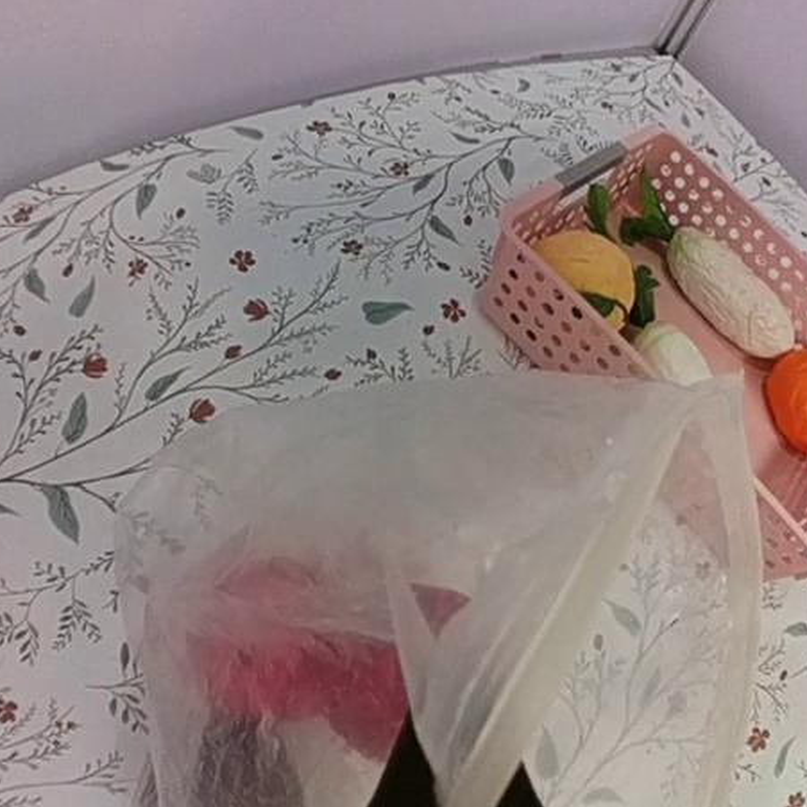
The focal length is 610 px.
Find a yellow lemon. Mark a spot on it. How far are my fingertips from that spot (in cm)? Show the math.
Where the fingertips would meet: pixel (454, 692), depth ≈ 9.4 cm
Yellow lemon: pixel (591, 262), depth ≈ 35.1 cm
Ahead = object depth - fingertip depth = 35.1 - 9.4 = 25.7 cm
Right of the fingertips ≈ 8.2 cm
Down from the fingertips ≈ -12.4 cm
Straight-line distance = √(ahead² + right² + down²) = √(25.7² + 8.2² + (-12.4)²) = 29.7 cm
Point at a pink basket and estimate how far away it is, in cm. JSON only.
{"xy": [519, 292], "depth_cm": 35.9}
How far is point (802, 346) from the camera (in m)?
0.437
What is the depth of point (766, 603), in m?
0.358
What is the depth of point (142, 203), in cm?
37.5
